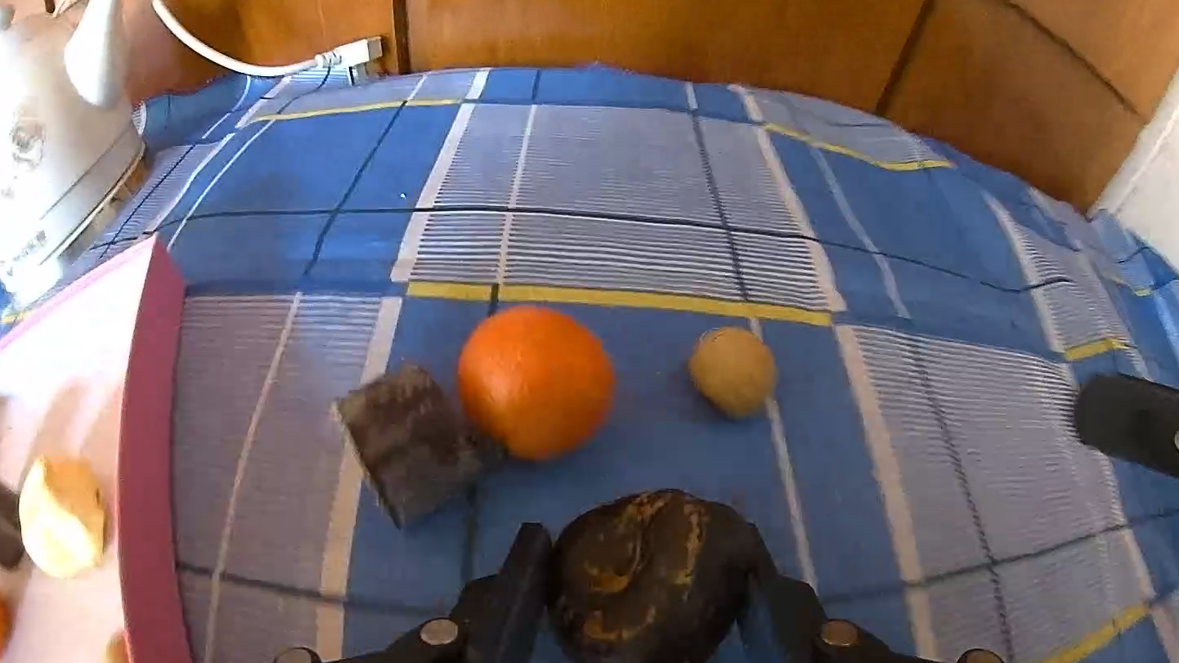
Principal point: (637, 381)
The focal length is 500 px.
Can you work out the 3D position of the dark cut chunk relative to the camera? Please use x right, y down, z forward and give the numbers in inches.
-2.0, 0.3, 4.2
